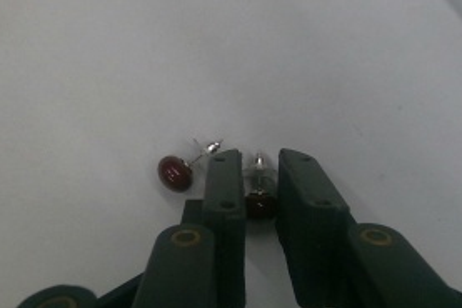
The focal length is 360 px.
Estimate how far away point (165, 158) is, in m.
0.106
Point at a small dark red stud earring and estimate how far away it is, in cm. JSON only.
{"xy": [261, 200], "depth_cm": 9.2}
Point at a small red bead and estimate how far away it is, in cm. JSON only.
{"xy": [174, 170], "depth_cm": 10.6}
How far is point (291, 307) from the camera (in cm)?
11.1
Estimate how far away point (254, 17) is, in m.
0.113
